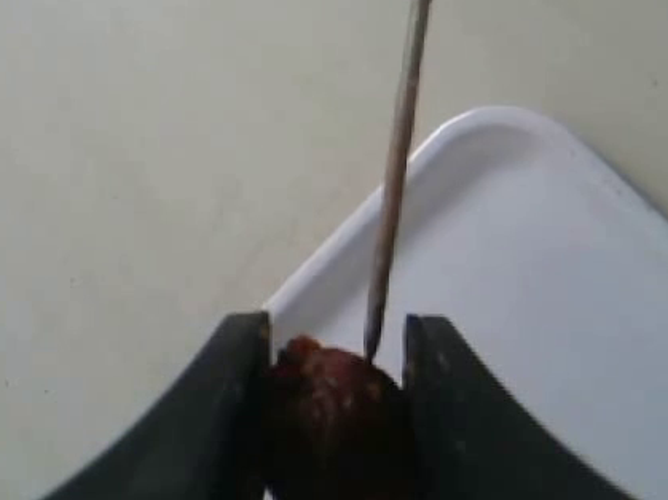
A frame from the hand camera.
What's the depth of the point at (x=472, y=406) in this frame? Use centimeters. 9.1
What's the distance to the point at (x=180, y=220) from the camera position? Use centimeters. 30.3
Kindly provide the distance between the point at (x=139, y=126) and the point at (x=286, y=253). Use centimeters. 8.1
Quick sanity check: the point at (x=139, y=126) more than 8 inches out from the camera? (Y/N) Y.
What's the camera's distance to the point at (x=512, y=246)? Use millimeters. 253
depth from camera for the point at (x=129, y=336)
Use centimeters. 31.5
